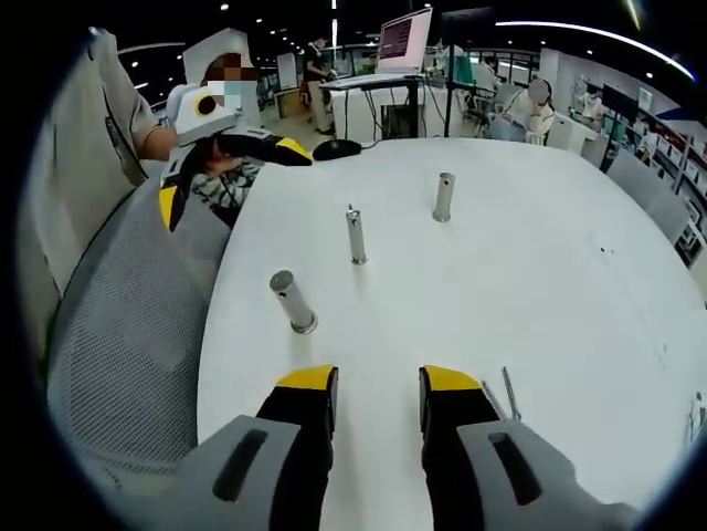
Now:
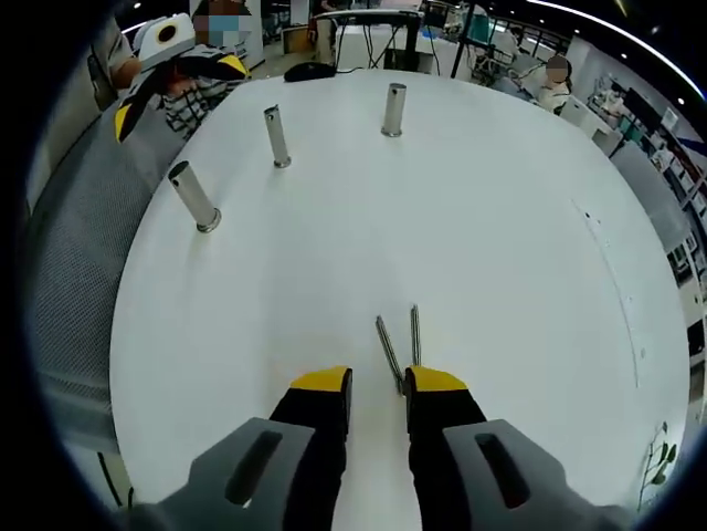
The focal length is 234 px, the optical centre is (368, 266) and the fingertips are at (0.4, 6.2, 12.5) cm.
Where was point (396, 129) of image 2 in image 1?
[446, 214]
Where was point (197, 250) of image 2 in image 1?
[299, 351]
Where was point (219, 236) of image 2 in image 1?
[319, 336]
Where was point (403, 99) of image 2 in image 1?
[452, 186]
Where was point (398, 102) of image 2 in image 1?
[448, 191]
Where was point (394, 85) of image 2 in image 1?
[444, 175]
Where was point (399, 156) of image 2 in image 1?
[453, 238]
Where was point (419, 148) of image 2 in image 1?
[468, 229]
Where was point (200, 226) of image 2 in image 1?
[297, 327]
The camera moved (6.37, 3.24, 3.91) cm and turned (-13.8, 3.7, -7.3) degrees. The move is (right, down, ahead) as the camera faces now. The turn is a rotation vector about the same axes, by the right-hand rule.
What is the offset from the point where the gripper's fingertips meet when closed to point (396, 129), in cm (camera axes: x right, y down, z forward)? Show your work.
Same point in image 1: (446, 214)
Lens distortion: significant, but it mostly cancels in the depth
Without the rotation = (446, 214) rotated by (13.8, -3.7, 7.3) degrees = (445, 163)
Shift in x = 445 - 396 = 49 px
Pixels from centre = 445 - 368 = 77 px
Depth = (focal length * move right - pixels from centre * move ahead) / shift = (234 * 6.37 - 77 * 3.91) / 49 = (1490.58 - 301.07) / 49 = 1189.51 / 49 = 24.3 cm
Right of the camera ~ 3.3 cm
Down from the camera ~ -16.2 cm
Offset = (right, down, depth) - fingertips = (3.3, -16.2, 24.3) - (0.4, 6.2, 12.5) = (2.9, -22.4, 11.8) cm
Between the fingers? no
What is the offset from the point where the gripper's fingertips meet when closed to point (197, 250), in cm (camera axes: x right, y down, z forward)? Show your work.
Same point in image 1: (299, 351)
Lens distortion: too large to triangulate
Depth ~ 15.6 cm
Right of the camera ~ -14.3 cm
Down from the camera ~ -1.3 cm
Offset = (right, down, depth) - fingertips = (-14.3, -1.3, 15.6) - (0.4, 6.2, 12.5) = (-14.7, -7.5, 3.1) cm
Between the fingers? no
